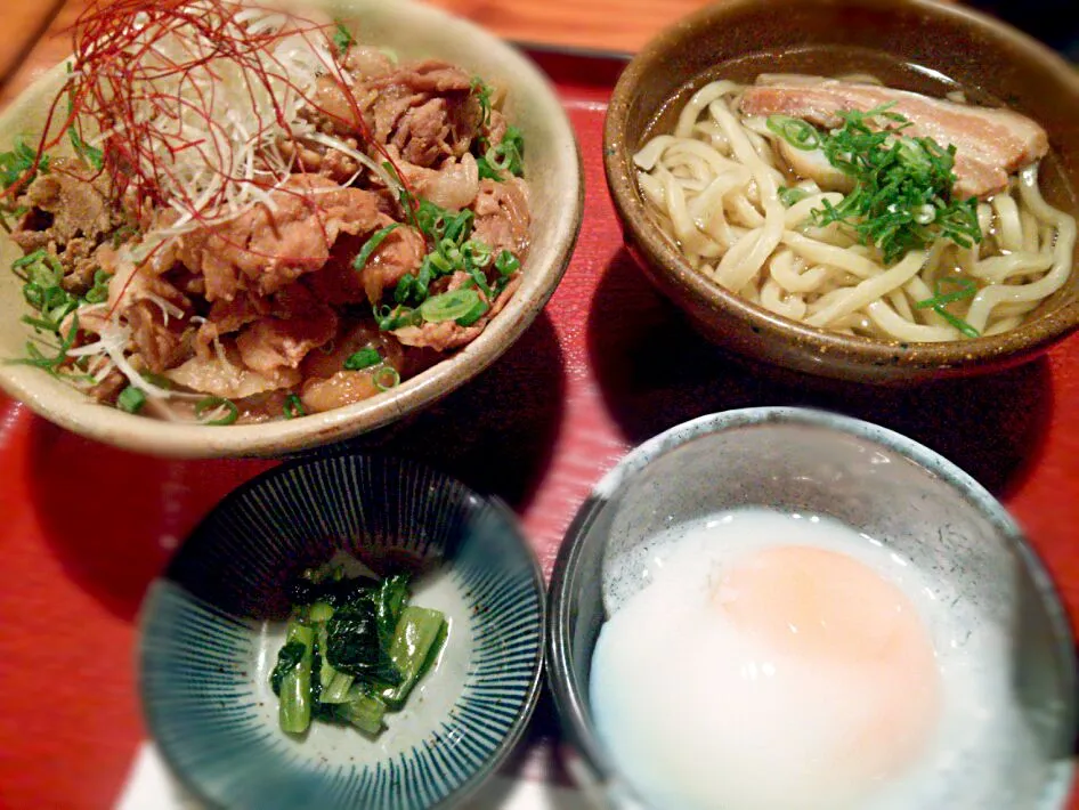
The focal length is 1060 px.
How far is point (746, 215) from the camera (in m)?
0.285
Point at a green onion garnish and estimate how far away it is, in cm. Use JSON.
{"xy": [894, 187], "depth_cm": 27.0}
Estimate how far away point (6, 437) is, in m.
0.273
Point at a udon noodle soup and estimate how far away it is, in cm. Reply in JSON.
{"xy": [860, 204], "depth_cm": 27.3}
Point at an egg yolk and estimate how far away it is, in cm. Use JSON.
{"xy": [841, 645], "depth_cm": 20.7}
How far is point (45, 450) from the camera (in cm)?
26.9
